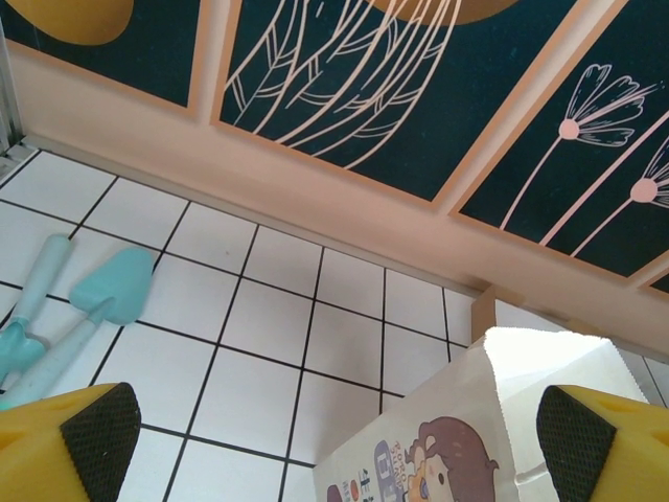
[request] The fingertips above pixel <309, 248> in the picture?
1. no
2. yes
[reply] 1
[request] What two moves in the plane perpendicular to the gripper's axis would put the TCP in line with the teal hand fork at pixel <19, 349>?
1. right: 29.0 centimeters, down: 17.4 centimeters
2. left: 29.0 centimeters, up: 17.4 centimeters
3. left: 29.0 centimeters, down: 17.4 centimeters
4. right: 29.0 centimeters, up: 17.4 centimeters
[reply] 3
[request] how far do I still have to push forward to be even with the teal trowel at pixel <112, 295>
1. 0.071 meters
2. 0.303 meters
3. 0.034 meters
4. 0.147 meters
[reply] 2
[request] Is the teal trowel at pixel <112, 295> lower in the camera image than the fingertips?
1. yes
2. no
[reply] 2
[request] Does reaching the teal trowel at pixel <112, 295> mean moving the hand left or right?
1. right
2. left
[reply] 2
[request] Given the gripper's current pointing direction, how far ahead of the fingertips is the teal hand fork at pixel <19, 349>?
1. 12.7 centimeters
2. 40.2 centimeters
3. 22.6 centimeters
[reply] 3
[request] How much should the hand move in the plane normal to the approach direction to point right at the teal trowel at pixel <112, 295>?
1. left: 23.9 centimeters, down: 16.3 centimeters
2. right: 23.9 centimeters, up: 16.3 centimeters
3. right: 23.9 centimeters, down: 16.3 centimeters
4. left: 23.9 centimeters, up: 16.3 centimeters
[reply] 1
